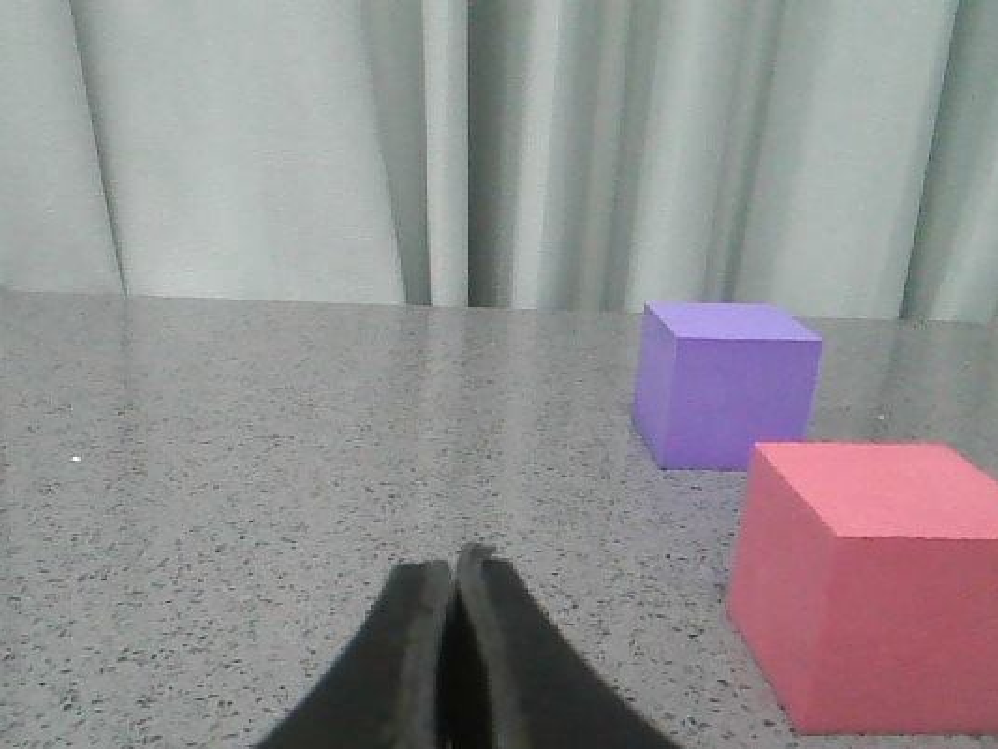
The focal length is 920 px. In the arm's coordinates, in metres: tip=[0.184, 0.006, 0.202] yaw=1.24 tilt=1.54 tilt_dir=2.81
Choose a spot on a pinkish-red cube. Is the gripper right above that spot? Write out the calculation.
Pinkish-red cube: pixel (888, 579)
Spot straight below the gripper: below the picture
Error right in the picture ≈ 0.111 m
Error up in the picture ≈ 0.099 m
Picture right, in the arm's axes = (cos(yaw), sin(yaw)) = (cos(1.24), sin(1.24)) = (0.325, 0.946)
Picture up, in the arm's axes = (-sin(yaw), cos(yaw)) = (-0.946, 0.325)
Move = error right × picture right + error up × picture up = 0.111 × (0.325, 0.946) + 0.099 × (-0.946, 0.325) = (-0.058, 0.137) m
Goal = tip + move = (0.184, 0.006) + (-0.058, 0.137) = (0.126, 0.143) m
Length of the move = √((-0.058)² + 0.137²) = 0.149 m
Lined up (within 0.02 m)? 0.149 ≥ 0.02, so no
